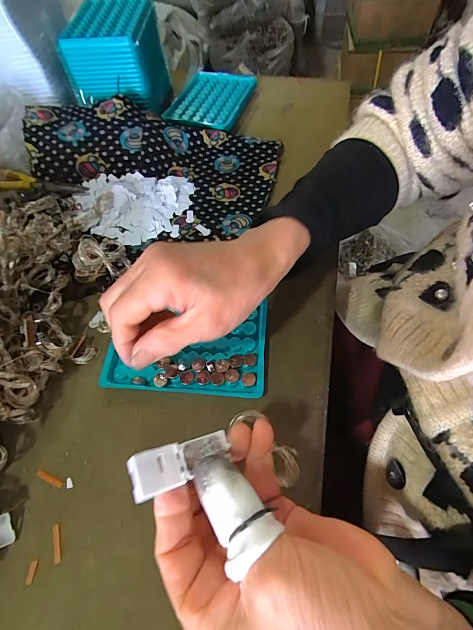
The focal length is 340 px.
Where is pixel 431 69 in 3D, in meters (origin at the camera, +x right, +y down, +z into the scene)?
(0.143, -0.181, 0.248)

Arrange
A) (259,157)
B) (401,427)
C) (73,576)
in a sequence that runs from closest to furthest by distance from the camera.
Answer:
(73,576) < (401,427) < (259,157)

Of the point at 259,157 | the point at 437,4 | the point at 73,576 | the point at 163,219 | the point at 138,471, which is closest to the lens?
the point at 138,471

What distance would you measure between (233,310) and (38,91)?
42.1 centimetres

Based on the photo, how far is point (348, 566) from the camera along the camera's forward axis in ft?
0.46

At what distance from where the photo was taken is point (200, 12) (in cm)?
134.1

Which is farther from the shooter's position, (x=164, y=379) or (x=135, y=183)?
(x=135, y=183)

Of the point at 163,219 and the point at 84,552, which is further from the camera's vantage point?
the point at 163,219

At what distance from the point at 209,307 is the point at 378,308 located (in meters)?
0.23

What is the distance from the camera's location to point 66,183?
38.7 cm

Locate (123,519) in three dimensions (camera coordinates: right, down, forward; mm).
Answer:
(-76, 139, 228)

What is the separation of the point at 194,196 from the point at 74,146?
0.467 feet

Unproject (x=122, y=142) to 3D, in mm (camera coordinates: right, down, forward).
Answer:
(-130, -197, 383)

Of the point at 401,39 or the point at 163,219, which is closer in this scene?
the point at 163,219

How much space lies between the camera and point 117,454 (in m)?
0.25

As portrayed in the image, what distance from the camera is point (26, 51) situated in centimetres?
37.9

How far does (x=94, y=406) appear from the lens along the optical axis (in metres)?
0.27

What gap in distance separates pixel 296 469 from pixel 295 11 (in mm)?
1980

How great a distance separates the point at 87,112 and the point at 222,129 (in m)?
0.16

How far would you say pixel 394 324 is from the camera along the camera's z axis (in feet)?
0.77

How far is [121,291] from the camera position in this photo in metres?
0.22

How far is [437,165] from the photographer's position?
27.1 centimetres

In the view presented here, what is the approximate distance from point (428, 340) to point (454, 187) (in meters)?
0.16
